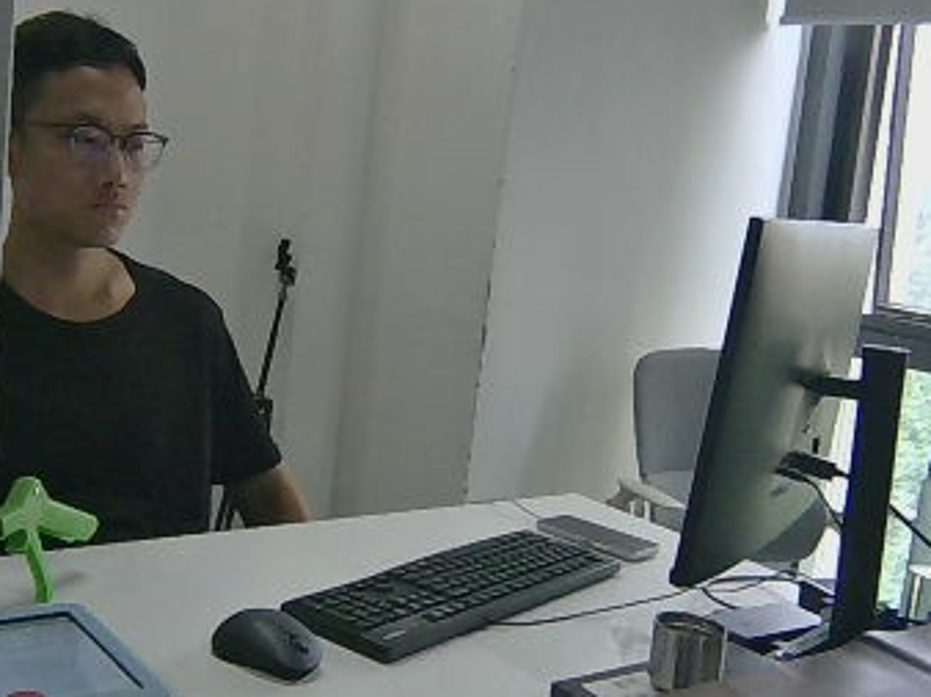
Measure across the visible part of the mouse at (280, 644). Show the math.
Actual size ≈ 9.5 cm
Endpoints: (219, 624), (319, 657)
Apparent size = √((319 - 219)² + (657 - 624)²) = 105 px
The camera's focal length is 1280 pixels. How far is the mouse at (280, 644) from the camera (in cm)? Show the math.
Distance from the camera = focal length · actual size / apparent size = 1280 · 9.5 / 105 = 115.8 cm
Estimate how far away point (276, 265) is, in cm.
297.5
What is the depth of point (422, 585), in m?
1.351
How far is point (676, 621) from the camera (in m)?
1.040
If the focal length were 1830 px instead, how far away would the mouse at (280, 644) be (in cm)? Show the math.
Distance from the camera = focal length · actual size / apparent size = 1830 · 9.5 / 105 = 165.6 cm
